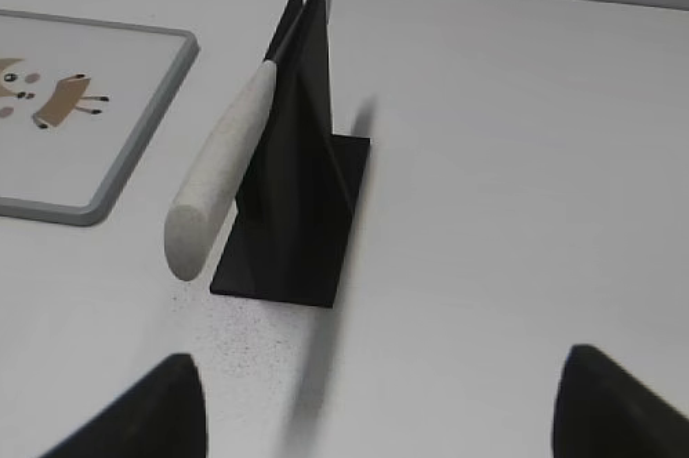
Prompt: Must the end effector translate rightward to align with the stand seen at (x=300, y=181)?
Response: no

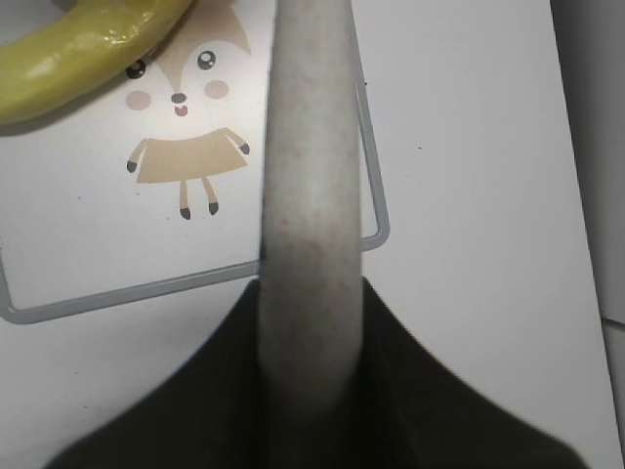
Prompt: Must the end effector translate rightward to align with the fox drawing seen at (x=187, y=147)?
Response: no

